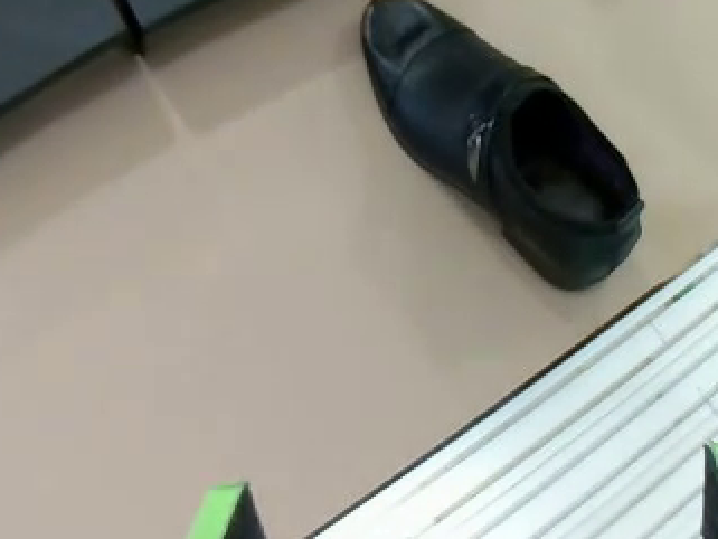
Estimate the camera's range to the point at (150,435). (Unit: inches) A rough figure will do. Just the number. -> 20
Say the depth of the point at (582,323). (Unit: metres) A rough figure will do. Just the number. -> 0.56
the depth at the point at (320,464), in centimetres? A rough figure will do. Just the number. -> 52
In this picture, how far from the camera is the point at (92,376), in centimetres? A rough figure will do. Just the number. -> 53
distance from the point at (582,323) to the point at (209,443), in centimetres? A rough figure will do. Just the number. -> 27
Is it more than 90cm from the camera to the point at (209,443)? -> Nope.
